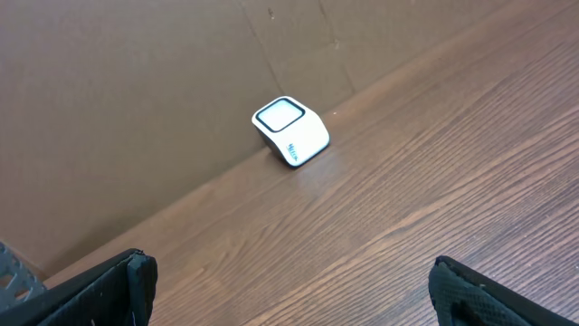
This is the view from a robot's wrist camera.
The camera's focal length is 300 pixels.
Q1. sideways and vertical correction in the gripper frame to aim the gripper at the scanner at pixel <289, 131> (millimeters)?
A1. left 2 and down 95

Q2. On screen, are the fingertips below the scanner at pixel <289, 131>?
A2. yes

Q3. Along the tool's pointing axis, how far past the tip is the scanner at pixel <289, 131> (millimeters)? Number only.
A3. 391

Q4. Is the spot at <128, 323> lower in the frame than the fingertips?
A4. yes

